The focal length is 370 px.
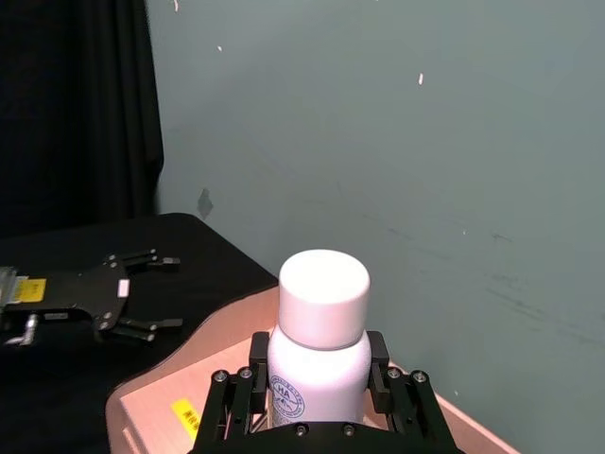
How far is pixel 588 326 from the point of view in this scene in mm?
337

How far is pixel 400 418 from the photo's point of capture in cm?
12.3

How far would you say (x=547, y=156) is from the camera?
1.102 feet

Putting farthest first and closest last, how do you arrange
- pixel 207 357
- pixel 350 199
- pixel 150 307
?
1. pixel 150 307
2. pixel 350 199
3. pixel 207 357

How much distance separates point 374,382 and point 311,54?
0.496 metres

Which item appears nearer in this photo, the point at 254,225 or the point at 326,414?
the point at 326,414

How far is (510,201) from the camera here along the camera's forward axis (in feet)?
1.206

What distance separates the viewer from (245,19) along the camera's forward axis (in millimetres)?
627

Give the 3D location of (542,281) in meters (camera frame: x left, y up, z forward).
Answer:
(-0.236, -0.053, 0.359)

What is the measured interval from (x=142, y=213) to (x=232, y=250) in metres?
0.396

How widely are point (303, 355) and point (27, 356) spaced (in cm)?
47.1

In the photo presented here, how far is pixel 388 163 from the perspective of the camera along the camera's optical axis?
0.467 meters

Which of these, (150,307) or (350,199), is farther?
(150,307)

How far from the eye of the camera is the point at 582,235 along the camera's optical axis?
12.90 inches

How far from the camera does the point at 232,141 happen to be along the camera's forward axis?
2.390 ft

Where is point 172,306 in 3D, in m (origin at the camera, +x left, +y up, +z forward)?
(0.197, -0.123, 0.575)

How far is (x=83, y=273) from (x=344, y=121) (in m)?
0.364

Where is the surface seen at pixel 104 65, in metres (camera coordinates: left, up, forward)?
(0.457, 0.378, 0.862)

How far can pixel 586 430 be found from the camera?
0.353m

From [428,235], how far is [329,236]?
0.169 meters

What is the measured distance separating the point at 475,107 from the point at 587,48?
9.6 centimetres

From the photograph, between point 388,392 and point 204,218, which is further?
point 204,218

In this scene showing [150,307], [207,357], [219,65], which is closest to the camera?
[207,357]
